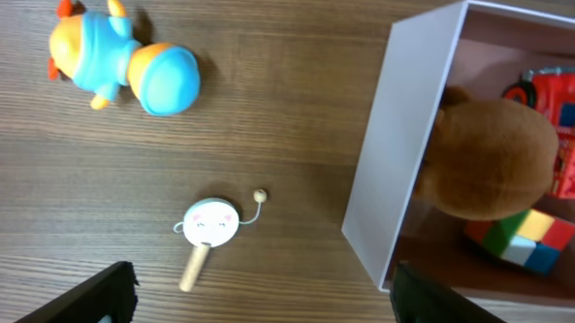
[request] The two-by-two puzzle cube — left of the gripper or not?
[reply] Nope.
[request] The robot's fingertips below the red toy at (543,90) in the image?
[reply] Yep.
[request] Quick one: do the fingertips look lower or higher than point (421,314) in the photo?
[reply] Higher.
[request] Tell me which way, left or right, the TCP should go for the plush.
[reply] Right.
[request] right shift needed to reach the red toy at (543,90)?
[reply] Yep.
